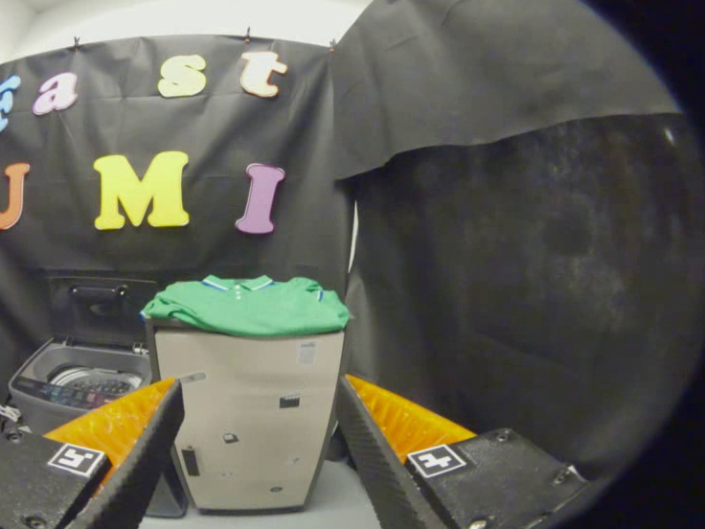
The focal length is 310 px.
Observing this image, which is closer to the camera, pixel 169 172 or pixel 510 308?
pixel 510 308

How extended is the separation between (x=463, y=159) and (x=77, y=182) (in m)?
1.28

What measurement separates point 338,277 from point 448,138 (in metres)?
0.72

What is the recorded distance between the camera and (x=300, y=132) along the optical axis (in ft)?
3.68

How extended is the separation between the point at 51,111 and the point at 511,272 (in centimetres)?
167.6

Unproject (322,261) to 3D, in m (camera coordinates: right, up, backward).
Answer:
(-0.115, 0.015, -1.181)

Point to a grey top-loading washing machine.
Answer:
[79,386]

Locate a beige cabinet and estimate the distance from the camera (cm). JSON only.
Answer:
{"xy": [253, 422], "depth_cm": 53.8}

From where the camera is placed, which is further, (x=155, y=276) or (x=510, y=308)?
(x=155, y=276)

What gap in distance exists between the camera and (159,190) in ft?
3.00

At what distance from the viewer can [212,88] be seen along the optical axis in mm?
924

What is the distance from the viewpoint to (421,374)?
3.032 feet

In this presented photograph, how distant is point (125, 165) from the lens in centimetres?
83.1

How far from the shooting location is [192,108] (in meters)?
0.91

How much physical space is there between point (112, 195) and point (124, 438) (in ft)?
3.73

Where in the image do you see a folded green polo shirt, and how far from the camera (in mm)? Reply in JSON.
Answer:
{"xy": [247, 307], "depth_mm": 580}

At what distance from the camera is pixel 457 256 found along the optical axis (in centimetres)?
80.2

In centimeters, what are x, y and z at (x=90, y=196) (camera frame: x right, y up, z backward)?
(-92.0, 29.1, -78.8)

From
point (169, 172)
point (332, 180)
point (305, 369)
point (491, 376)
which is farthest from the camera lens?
point (332, 180)

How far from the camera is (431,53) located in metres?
0.65
